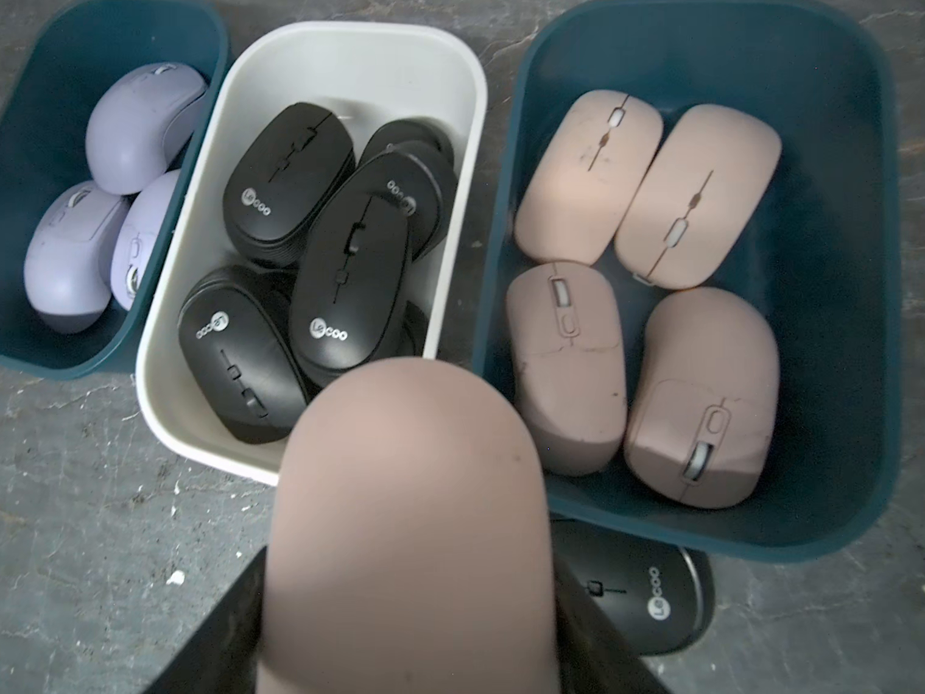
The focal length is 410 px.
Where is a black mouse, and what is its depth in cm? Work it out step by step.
Position in the image: (297, 161)
Edges: (242, 253), (329, 111)
Span in pixels = √((329 − 242)² + (253 − 111)²) = 167 px
True span ≈ 9.5 cm
Depth = focal length × true span ÷ span in pixels = 410 × 9.5 ÷ 167 = 23.3 cm
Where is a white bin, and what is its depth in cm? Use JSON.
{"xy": [382, 72], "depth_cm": 25.9}
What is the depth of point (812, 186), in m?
0.213
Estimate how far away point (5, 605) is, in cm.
28.4
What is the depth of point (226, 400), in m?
0.229
